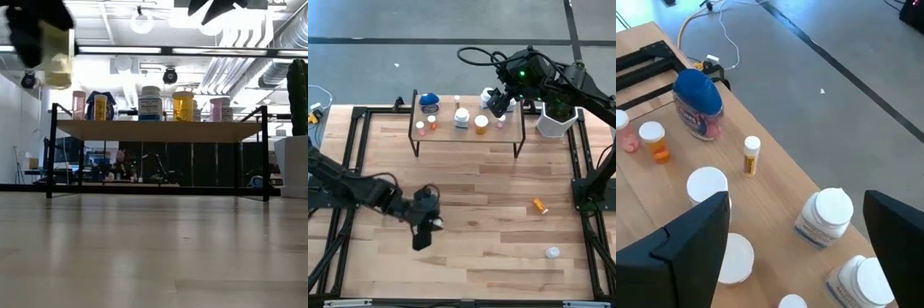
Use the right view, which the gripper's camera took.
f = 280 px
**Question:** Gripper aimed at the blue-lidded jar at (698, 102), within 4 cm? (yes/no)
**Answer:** no

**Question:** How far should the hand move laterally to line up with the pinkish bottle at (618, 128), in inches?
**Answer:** 7.6 in to the left, roughly.

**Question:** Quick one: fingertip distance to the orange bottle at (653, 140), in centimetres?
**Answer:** The fingertips are 26.1 cm from the orange bottle at (653, 140).

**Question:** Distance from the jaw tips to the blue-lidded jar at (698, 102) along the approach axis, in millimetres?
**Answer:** 228 mm in the pointing direction.

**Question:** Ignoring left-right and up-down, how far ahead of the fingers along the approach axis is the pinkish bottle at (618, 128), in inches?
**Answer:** About 8.4 in.

